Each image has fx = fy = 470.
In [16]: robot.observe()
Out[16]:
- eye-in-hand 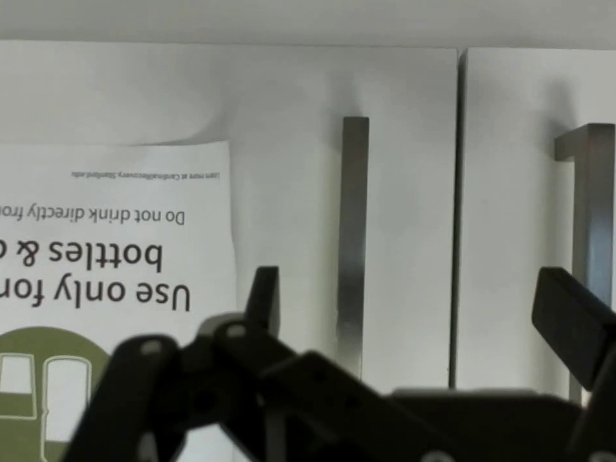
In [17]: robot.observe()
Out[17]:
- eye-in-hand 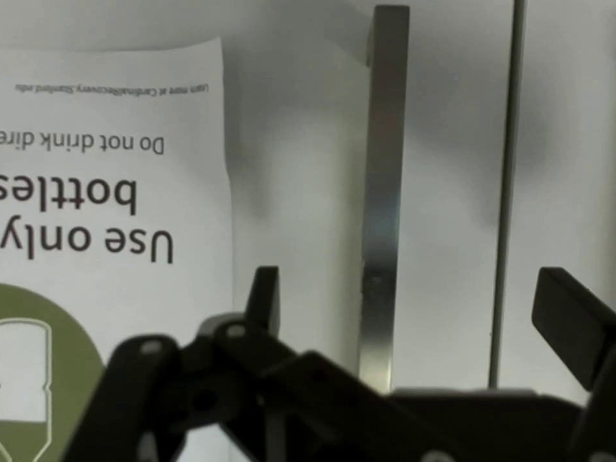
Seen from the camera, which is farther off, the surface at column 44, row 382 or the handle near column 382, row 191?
The surface at column 44, row 382.
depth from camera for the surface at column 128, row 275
7.7 in.
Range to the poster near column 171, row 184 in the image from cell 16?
9.6 in.
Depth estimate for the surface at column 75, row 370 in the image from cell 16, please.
9.5 in.
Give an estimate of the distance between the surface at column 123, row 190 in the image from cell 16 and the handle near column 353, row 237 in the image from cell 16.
4.8 in.
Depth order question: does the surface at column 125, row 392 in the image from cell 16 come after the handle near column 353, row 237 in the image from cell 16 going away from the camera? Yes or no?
No.
